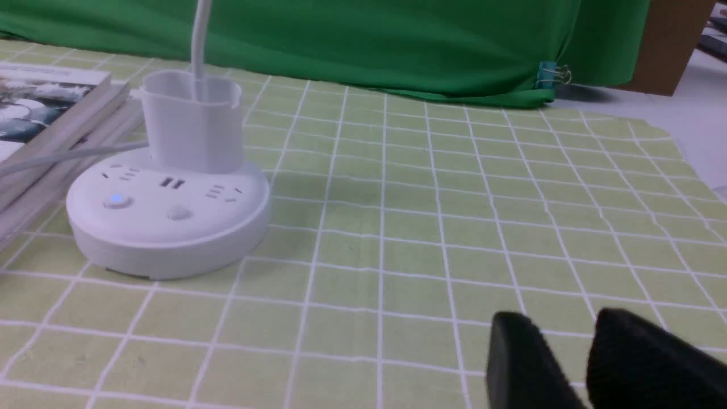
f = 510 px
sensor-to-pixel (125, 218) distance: 12.6 inches.
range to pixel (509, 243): 15.8 inches.
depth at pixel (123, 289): 12.3 inches.
